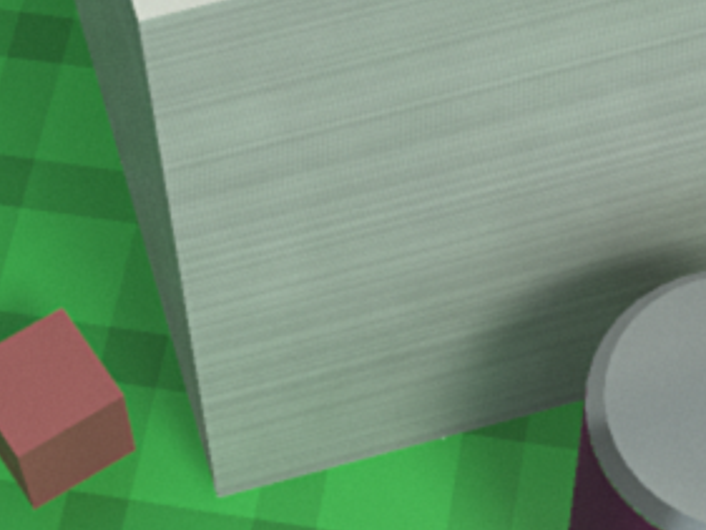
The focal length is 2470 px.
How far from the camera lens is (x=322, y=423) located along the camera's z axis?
65.5 cm

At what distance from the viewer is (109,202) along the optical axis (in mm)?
725

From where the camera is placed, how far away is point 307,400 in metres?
0.642

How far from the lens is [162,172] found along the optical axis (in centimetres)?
53.9

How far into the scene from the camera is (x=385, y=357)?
2.080 ft
